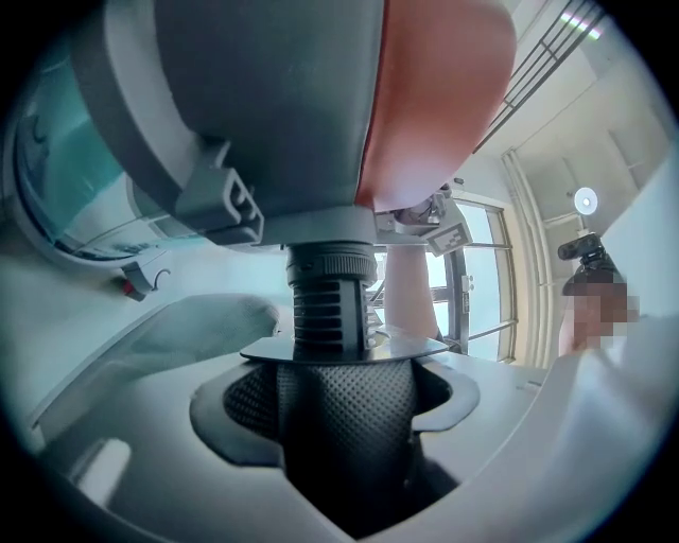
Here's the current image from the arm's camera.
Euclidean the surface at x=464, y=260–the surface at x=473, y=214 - 1.1 m
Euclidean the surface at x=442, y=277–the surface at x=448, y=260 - 0.3 m
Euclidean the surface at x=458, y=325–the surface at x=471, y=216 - 2.1 m
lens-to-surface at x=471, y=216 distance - 2.6 m
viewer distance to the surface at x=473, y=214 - 2.6 m
